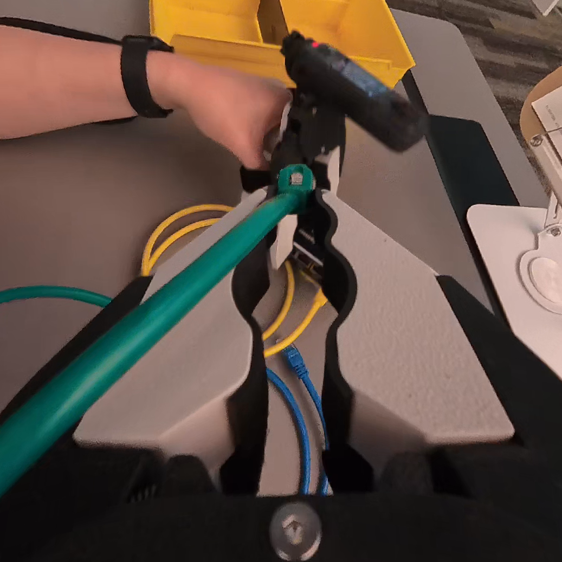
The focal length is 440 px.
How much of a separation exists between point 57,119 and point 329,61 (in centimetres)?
23.9

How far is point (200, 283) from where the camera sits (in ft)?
0.284

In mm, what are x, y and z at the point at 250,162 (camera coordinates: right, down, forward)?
(-25, -103, 363)

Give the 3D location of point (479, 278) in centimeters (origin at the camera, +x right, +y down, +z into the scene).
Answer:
(23.6, -0.7, 50.4)

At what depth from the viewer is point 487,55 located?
2230 mm

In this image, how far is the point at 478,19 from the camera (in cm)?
242.5

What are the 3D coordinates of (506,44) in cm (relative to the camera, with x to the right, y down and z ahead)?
(135.0, -141.6, 236.4)

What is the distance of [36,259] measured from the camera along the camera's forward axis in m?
0.380

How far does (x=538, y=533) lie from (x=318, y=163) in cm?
36.9

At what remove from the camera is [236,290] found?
0.097 m

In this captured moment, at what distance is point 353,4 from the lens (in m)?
0.593

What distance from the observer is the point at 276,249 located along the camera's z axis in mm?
384

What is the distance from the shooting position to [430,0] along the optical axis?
2.353m

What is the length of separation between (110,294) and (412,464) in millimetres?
361

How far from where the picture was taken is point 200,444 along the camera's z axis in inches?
2.82
